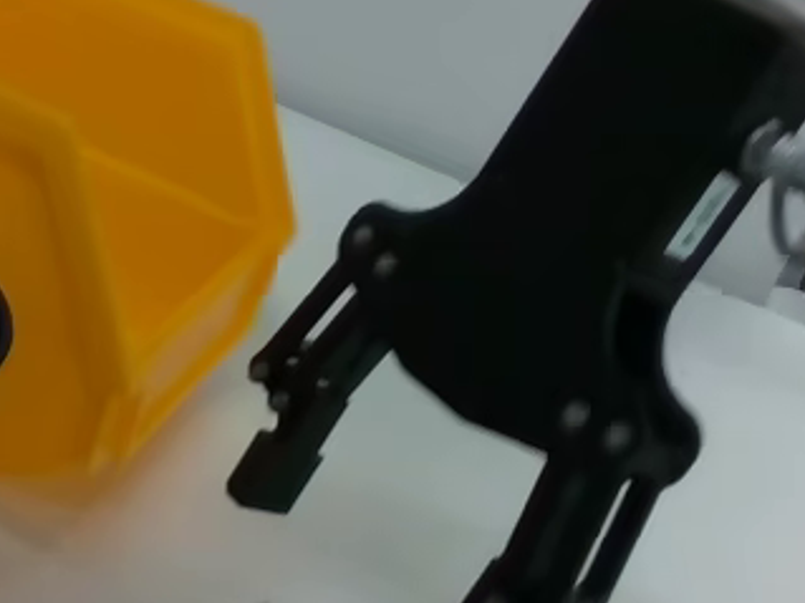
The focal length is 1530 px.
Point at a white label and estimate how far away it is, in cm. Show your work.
Location: (728, 185)
Edge pixels: (674, 258), (731, 178)
Span in pixels = √((731 − 674)² + (258 − 178)²) = 98 px
Physical span ≈ 1.8 cm
Depth = focal length × physical span / span in pixels = 1530 × 1.8 / 98 = 28.1 cm
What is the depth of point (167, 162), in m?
0.51
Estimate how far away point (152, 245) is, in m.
0.51
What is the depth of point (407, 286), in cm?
32.3
